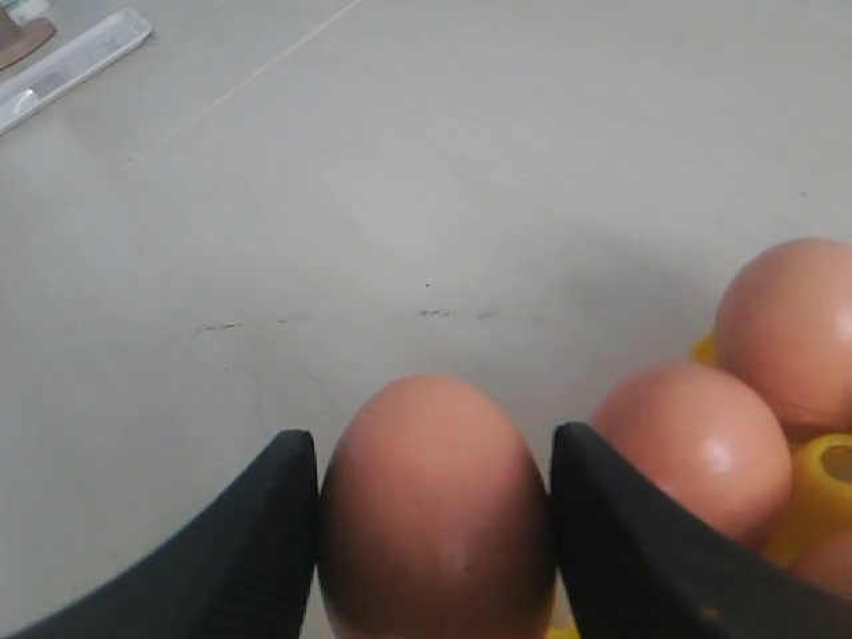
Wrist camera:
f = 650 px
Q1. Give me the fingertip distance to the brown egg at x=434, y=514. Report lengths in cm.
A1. approximately 1.9 centimetres

